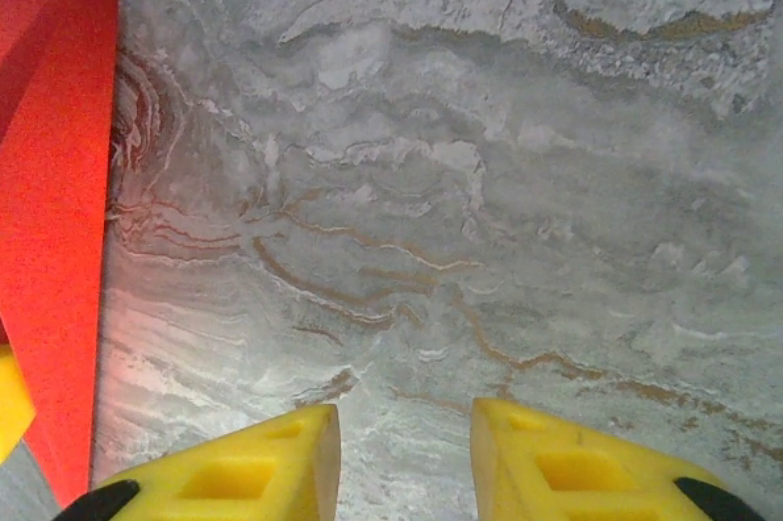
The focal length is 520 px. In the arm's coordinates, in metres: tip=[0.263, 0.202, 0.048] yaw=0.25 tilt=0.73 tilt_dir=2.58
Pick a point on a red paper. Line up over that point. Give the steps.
Red paper: pixel (46, 40)
Spot straight below the gripper: (477, 388)
Offset right in the picture ≈ -0.141 m
Offset up in the picture ≈ 0.107 m
Picture right, in the arm's axes = (cos(yaw), sin(yaw)) = (cos(0.25), sin(0.25)) = (0.969, 0.247)
Picture up, in the arm's axes = (-sin(yaw), cos(yaw)) = (-0.247, 0.969)
Move = offset right * picture right + offset up * picture up = -0.141 * (0.969, 0.247) + 0.107 * (-0.247, 0.969) = (-0.163, 0.069) m
Target = tip + move = (0.263, 0.202) + (-0.163, 0.069) = (0.100, 0.271) m
Distance to move = sqrt((-0.163)^2 + 0.069^2) = 0.177 m
Lined up already (within 0.02 m)? 0.177 >= 0.02, so no
